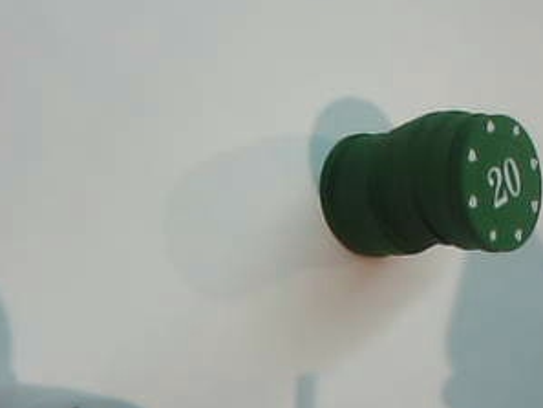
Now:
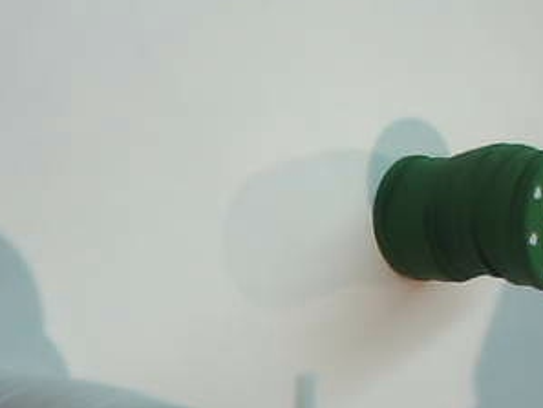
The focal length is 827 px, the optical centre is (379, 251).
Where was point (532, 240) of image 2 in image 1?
[472, 203]
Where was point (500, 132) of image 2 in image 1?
[437, 103]
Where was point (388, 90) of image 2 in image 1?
[322, 71]
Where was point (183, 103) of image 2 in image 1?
[107, 104]
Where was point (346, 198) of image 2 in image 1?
[290, 183]
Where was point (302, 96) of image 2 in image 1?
[231, 85]
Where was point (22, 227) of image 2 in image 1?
out of view
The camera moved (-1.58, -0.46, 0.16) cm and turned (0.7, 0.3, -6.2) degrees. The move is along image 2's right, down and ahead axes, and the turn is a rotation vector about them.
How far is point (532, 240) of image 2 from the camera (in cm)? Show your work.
Match in image 1: (472, 203)
Lens distortion: small
Without the rotation = (472, 203) rotated by (-0.7, -0.3, 6.2) degrees = (472, 223)
Disparity in x = 472 − 532 = -60 px
Pixels from centre = 472 − 379 = 93 px
Depth = (focal length × move right − pixels from centre × move ahead) / disparity = (827 × (-1.58) − 93 × 0.16) / (-60) = (-1306.66 − 14.88) / (-60) = -1321.54 / (-60) = 22.0 cm
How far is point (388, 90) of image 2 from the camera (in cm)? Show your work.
Match in image 1: (322, 71)
Lens distortion: small
Without the rotation = (322, 71) rotated by (-0.7, -0.3, 6.2) degrees = (337, 76)
Disparity in x = 337 − 388 = -51 px
Pixels from centre = 337 − 379 = -42 px
Depth = (focal length × move right − pixels from centre × move ahead) / disparity = (827 × (-1.58) − (-42) × 0.16) / (-51) = (-1306.66 − (-6.72)) / (-51) = -1299.94 / (-51) = 25.5 cm
